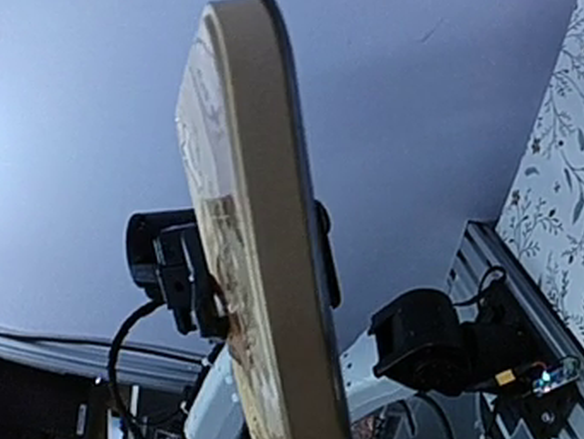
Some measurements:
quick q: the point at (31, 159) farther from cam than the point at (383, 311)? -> yes
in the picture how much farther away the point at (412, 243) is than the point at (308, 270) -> 628 millimetres
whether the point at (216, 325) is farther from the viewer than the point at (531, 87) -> no
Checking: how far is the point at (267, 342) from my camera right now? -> 99 millimetres
